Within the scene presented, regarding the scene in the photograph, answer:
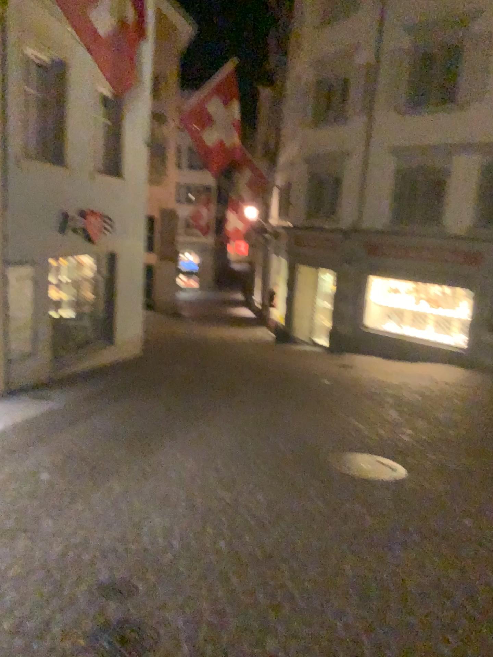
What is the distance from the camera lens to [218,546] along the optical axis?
3410mm

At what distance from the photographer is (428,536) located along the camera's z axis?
3768 millimetres

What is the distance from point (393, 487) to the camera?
4621mm

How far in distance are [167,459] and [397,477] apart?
81.0 inches

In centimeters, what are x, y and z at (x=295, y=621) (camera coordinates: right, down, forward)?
(24, 145, 266)

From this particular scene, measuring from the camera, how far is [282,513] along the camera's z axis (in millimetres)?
3992

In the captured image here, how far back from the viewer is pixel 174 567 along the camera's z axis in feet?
10.2

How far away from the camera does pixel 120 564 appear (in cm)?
312

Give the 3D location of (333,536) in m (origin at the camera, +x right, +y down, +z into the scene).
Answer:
(0.59, 1.44, 3.67)

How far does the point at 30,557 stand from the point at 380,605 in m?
1.94

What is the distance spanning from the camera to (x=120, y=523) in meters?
3.66

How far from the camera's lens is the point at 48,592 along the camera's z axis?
9.11ft

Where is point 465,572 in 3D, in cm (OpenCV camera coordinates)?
(131, 150, 328)

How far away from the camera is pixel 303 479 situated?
4.66 m
